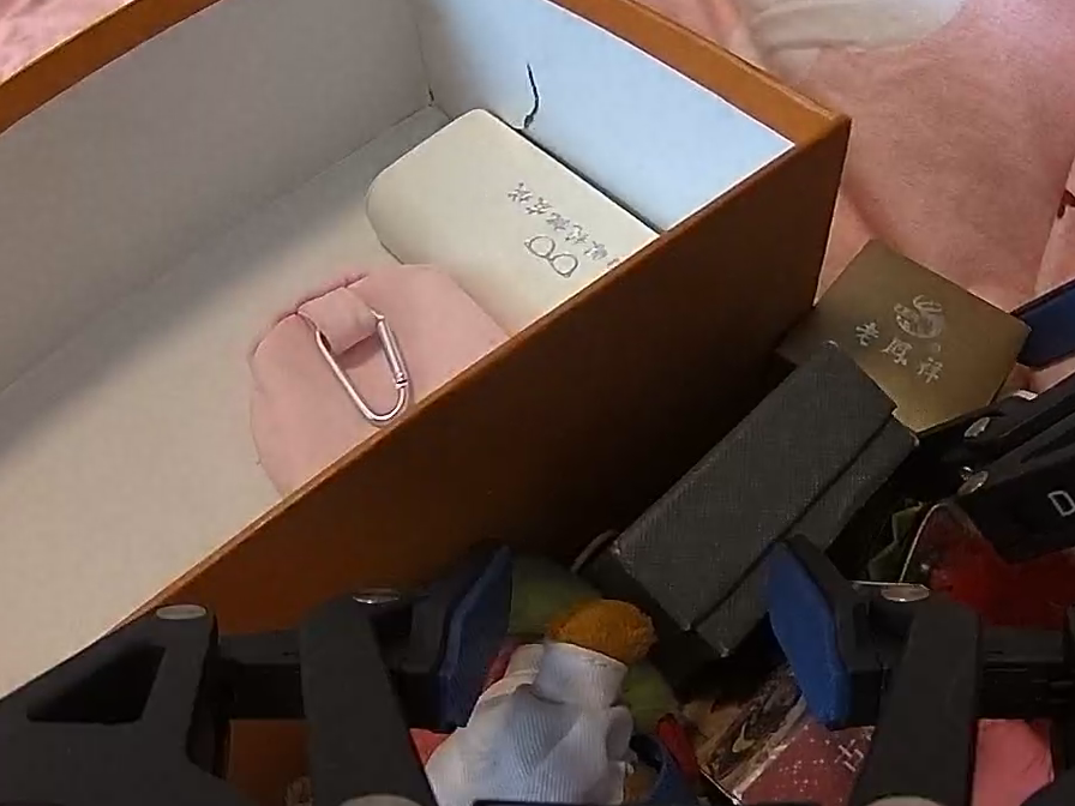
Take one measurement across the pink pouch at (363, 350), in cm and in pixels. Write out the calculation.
Actual span ≈ 7.8 cm
Endpoints: (251, 427), (459, 286)
Apparent span = √((459 − 251)² + (427 − 286)²) = 251 px
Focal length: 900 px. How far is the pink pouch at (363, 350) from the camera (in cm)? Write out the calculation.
Distance = focal length × actual span ÷ apparent span = 900 × 7.8 ÷ 251 = 28.0 cm
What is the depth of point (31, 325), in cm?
29.4
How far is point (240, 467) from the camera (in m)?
0.276
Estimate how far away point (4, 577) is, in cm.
25.1
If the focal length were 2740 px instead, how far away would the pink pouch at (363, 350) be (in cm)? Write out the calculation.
Distance = focal length × actual span ÷ apparent span = 2740 × 7.8 ÷ 251 = 85.1 cm
